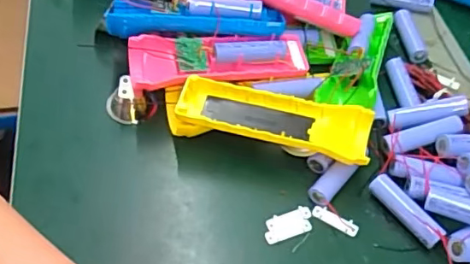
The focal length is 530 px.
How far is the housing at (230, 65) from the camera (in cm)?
46.5
